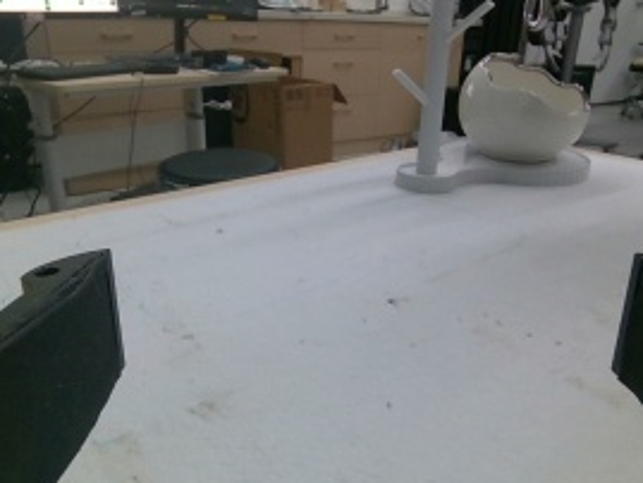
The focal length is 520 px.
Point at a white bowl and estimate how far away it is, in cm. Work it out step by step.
Location: (524, 111)
Opposite edges: (463, 92), (576, 137)
Size in pixels = √((576 - 463)² + (137 - 92)²) = 122 px
True size ≈ 12.4 cm
Depth = focal length · true size / size in pixels = 520 · 12.4 / 122 = 52.9 cm
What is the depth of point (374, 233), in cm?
39.9
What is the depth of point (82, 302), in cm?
7.6
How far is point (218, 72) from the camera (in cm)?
158.2
